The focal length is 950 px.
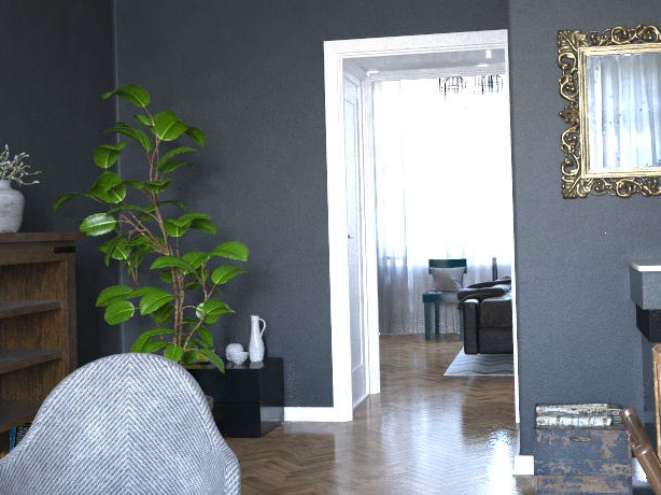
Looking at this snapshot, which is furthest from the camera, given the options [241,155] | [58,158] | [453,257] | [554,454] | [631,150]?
[453,257]

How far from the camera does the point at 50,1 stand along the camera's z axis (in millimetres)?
5283

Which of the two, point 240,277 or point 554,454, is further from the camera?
point 240,277

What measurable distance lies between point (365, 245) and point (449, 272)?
3.43 meters

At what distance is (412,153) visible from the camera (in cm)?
1015

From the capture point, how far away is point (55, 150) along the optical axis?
17.4ft

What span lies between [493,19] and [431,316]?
5.10m

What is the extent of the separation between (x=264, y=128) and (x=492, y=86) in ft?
8.93

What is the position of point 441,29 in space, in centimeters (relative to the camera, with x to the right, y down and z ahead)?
(66, -129, 557)

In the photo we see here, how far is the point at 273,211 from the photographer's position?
5830 millimetres

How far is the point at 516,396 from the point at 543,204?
1578 millimetres

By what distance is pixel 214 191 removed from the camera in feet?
19.4

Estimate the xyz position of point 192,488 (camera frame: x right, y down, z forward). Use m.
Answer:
(-0.37, 0.65, 2.63)

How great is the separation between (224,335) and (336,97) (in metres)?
1.61

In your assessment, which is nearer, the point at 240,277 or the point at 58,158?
the point at 58,158

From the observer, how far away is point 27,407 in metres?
4.48

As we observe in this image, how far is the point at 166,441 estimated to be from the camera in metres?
2.68

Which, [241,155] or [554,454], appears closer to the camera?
[554,454]

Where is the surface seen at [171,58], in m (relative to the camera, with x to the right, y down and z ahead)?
(-0.99, -1.18, 5.96)

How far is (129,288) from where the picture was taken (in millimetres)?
5098

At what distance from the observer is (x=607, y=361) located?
14.1 feet

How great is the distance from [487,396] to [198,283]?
2.27 meters

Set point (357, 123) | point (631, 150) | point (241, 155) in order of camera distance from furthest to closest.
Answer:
point (357, 123), point (241, 155), point (631, 150)
